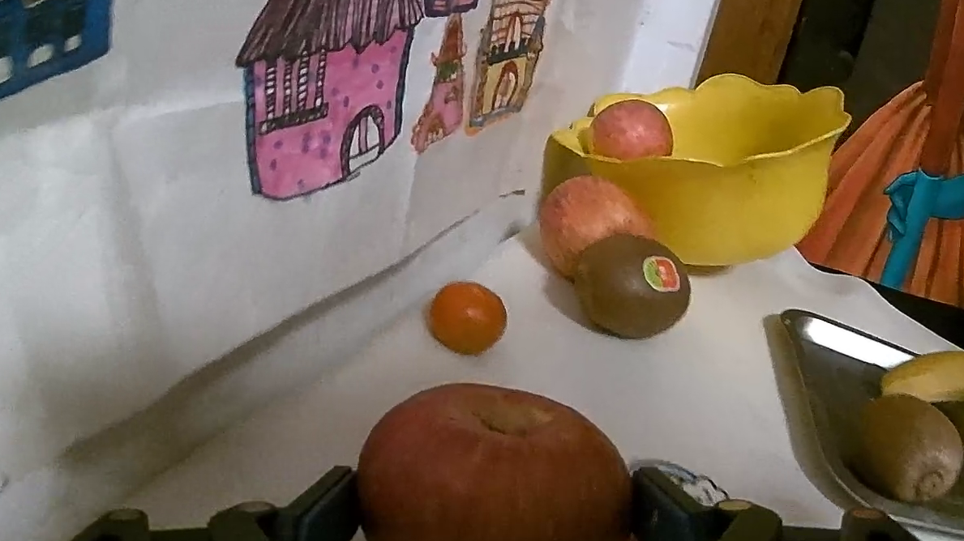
**Question:** Which side edge of the image is the fuzzy oval kiwi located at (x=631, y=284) not nearer to than the small orange located at (x=469, y=317), right or left?
**Answer:** left

**Question:** If this photo were printed on thin paper and viewed from the printed side, on which side would the metal tray located at (x=842, y=364) be: left or right?
**Answer:** right

**Question:** To crop this photo so the fuzzy oval kiwi is cut out but the small orange located at (x=469, y=317) stays in, which side should be trimmed: left or right?
**Answer:** right

